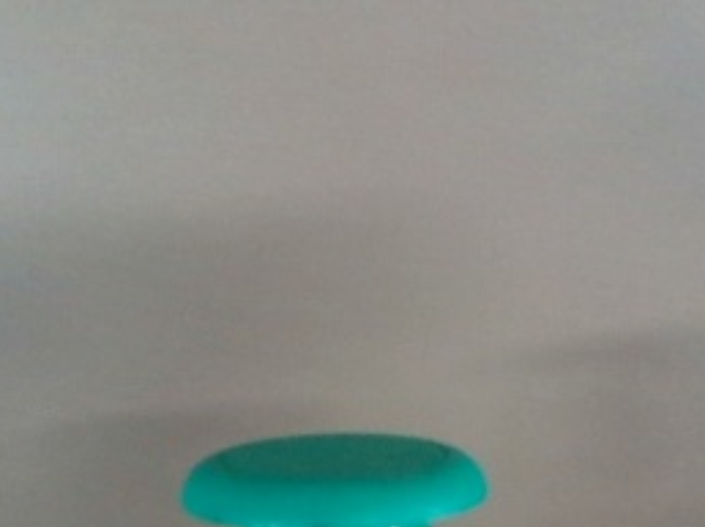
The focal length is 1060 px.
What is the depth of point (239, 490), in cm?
12.8
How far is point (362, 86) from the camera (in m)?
0.201
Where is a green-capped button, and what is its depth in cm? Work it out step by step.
Location: (329, 503)
Edges: (187, 506), (474, 506)
Apparent span = 474 - 187 = 287 px
True span ≈ 3.5 cm
Distance = focal length × true span / apparent span = 1060 × 3.5 / 287 = 12.9 cm
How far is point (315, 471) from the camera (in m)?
0.132
